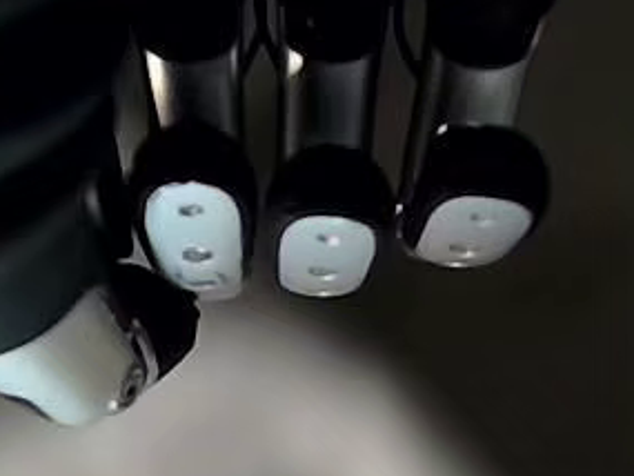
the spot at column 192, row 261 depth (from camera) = 10 centimetres
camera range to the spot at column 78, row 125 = 6 centimetres
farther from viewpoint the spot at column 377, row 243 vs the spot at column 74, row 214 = the spot at column 377, row 243
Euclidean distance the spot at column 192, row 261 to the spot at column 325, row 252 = 2 centimetres
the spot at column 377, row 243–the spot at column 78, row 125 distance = 5 centimetres
